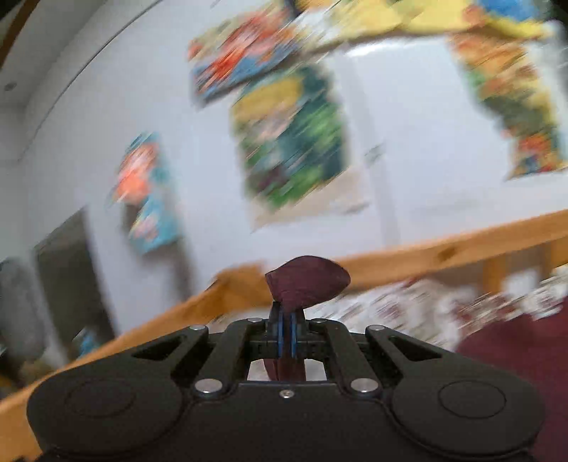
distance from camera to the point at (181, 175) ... 66.4 centimetres.
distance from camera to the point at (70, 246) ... 90.8 centimetres.
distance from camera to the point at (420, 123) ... 47.2 centimetres.
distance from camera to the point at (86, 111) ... 78.8 centimetres.
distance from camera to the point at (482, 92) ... 40.2 centimetres.
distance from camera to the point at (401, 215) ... 52.2 centimetres.
